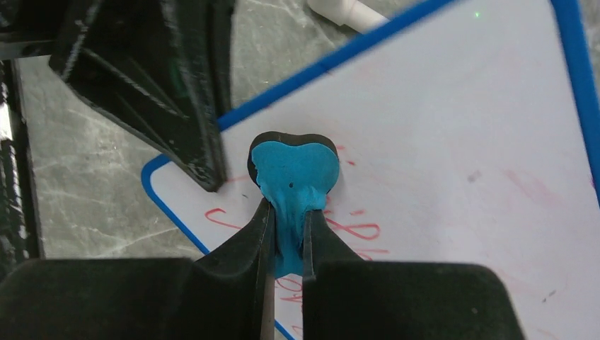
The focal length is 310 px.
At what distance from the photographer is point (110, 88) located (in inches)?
5.52

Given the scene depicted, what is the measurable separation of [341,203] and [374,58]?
0.227ft

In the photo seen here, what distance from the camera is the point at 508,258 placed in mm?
143

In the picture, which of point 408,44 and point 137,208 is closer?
point 408,44

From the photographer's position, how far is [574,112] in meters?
0.103

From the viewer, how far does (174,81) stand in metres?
0.131

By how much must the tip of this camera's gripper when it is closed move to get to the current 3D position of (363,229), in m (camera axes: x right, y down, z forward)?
(0.035, 0.012, 0.004)

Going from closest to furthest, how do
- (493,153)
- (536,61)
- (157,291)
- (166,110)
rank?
(157,291) < (536,61) < (493,153) < (166,110)

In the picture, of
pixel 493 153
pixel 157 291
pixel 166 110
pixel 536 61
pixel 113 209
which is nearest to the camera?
pixel 157 291

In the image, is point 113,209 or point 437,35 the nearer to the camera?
point 437,35

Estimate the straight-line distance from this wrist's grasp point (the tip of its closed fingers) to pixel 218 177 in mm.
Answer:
40

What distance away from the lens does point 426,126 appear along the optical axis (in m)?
0.118

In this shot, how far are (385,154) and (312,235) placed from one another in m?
0.051

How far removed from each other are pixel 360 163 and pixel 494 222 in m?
0.065

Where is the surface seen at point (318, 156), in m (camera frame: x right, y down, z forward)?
(0.005, -0.005, 0.121)

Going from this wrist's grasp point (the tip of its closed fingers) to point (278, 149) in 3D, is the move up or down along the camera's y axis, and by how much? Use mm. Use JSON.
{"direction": "up", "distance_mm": 26}

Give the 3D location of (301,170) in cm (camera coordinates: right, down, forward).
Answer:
(-0.2, 0.1, 12.3)

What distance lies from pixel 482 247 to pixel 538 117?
0.214 feet

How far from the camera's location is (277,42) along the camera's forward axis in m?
0.318

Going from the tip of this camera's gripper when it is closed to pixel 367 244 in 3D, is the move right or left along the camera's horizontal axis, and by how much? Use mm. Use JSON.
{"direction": "right", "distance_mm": 38}

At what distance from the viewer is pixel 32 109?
261 mm

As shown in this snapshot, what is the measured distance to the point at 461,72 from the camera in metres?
0.105

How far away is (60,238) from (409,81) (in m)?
0.302

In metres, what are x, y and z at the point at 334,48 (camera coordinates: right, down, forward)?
(0.031, -0.131, 0.334)

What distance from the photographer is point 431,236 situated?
14.5 cm

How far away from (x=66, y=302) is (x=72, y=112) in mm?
304
